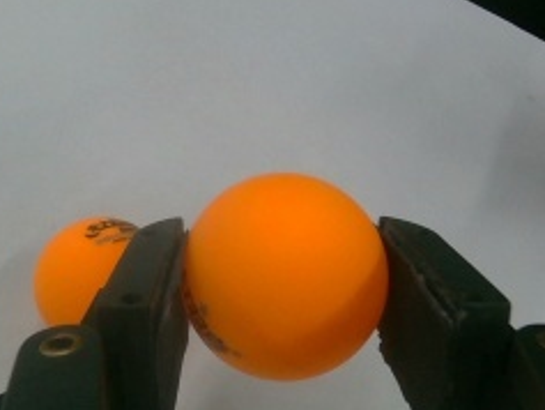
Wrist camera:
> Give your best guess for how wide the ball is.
around 3.2 cm
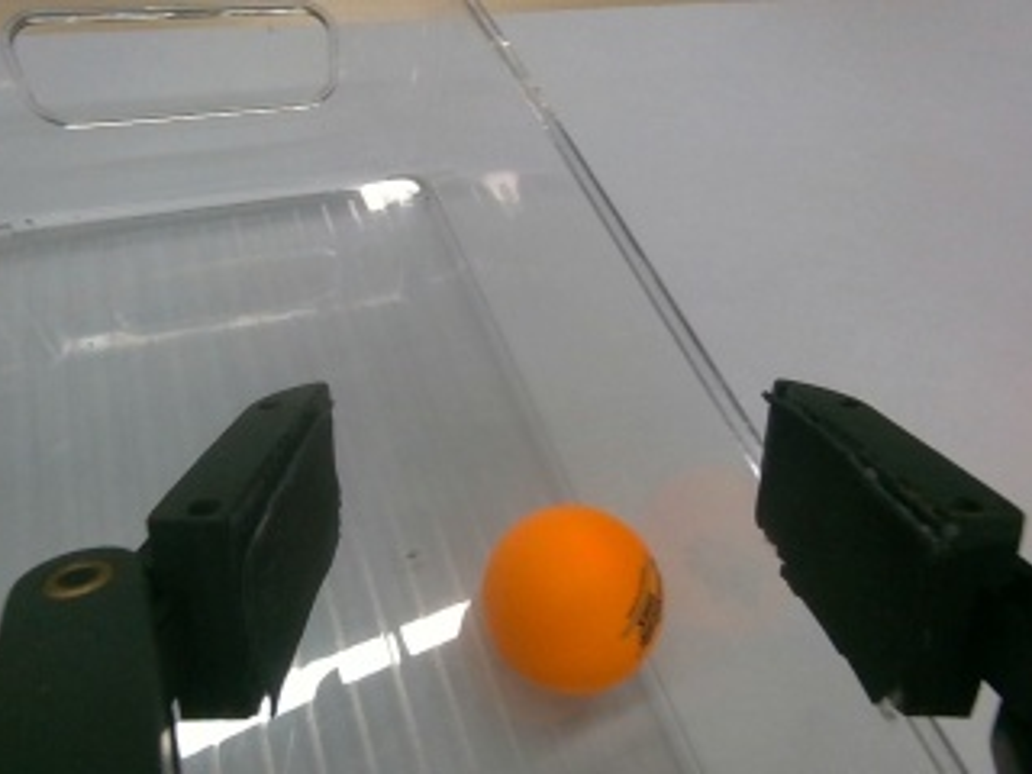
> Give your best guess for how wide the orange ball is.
around 3.8 cm
